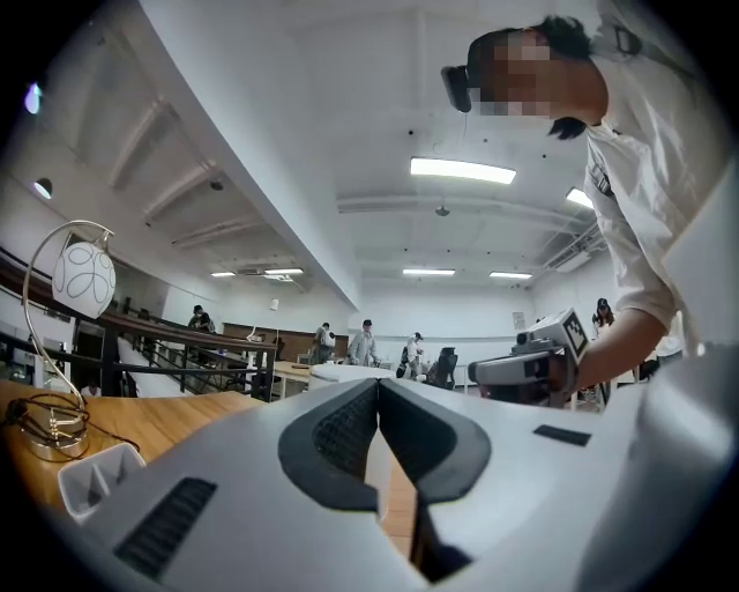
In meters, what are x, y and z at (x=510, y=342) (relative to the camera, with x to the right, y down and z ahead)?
(4.239, 1.498, 4.419)

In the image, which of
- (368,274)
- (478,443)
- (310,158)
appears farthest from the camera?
(368,274)

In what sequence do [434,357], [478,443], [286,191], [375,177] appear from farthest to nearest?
1. [434,357]
2. [375,177]
3. [286,191]
4. [478,443]

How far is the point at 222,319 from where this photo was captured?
5.68m

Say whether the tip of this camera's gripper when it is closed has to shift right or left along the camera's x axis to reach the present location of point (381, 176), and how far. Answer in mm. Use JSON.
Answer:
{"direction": "right", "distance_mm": 145}

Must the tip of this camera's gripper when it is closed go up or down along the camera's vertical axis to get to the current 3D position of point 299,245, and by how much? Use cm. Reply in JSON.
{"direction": "up", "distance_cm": 63.6}

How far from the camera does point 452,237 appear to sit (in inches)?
142.83

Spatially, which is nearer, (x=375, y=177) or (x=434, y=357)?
(x=375, y=177)

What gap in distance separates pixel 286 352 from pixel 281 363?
11.707 feet

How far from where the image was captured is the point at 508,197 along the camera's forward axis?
2.45m

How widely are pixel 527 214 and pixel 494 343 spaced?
367.2 centimetres

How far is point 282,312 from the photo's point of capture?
5.53m

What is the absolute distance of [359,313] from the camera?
5.22 meters

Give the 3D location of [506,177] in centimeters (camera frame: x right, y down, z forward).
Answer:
(150.9, -131.3, 145.8)

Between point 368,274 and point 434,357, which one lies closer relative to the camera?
point 434,357

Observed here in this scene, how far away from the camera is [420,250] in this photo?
4.22m

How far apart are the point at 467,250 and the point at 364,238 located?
255.5cm

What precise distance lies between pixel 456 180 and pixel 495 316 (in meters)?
4.16

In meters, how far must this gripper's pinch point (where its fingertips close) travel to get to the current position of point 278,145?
2.10

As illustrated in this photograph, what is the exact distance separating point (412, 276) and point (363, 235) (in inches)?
82.62

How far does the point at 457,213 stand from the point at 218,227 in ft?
17.72

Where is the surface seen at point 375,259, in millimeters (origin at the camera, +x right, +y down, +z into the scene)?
(94, -899, 4503)

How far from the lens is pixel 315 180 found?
2134 mm

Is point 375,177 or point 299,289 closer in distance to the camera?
point 375,177

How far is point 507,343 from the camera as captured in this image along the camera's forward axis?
174.45 inches

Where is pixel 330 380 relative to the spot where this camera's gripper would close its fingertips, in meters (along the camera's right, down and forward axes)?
(-0.061, 0.058, 0.096)

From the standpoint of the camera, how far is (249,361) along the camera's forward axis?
4.059 feet
